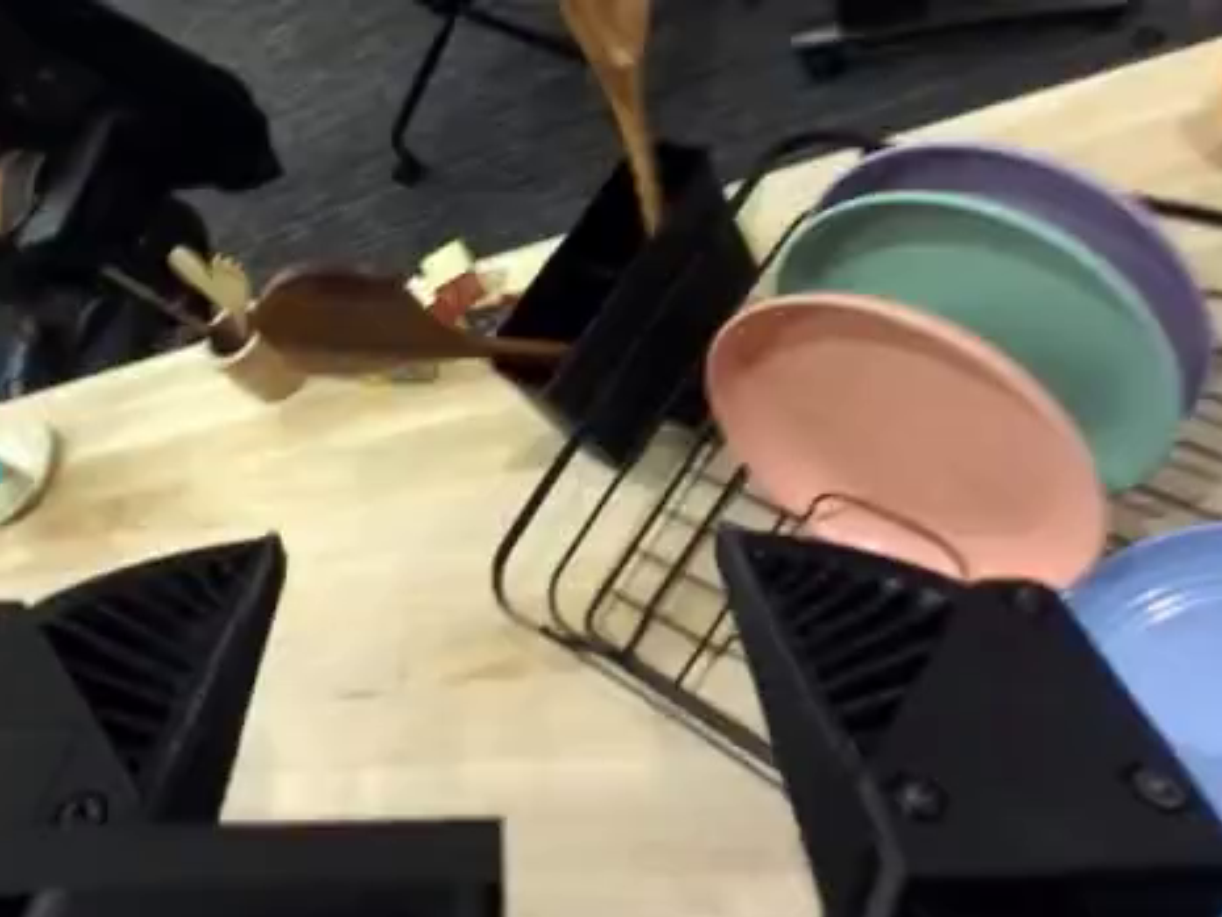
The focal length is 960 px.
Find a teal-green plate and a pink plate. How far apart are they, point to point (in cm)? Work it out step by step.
Teal-green plate: pixel (944, 253), depth ≈ 40.5 cm
Pink plate: pixel (881, 416), depth ≈ 42.9 cm
Gap in the image plane ≈ 7.0 cm
Depth gap = 42.9 − 40.5 = 2.4 cm
Distance = √(gap in the image plane² + depth gap²) = √(7.0² + 2.4²) = 7.4 cm
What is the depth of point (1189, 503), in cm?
43.0
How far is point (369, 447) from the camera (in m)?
0.677
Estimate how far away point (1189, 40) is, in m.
1.486
